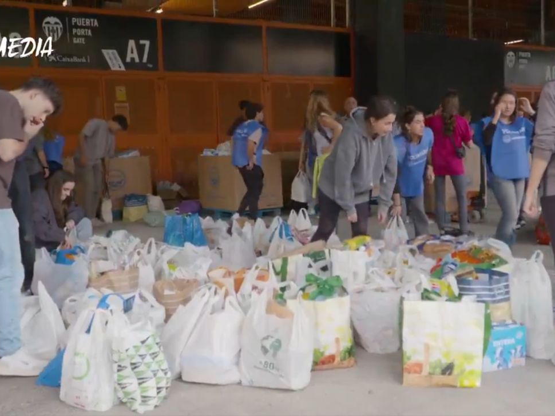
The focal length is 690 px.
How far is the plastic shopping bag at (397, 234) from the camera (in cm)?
497.7
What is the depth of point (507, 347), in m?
3.137
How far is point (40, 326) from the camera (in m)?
3.197
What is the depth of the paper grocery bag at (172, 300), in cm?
346.7
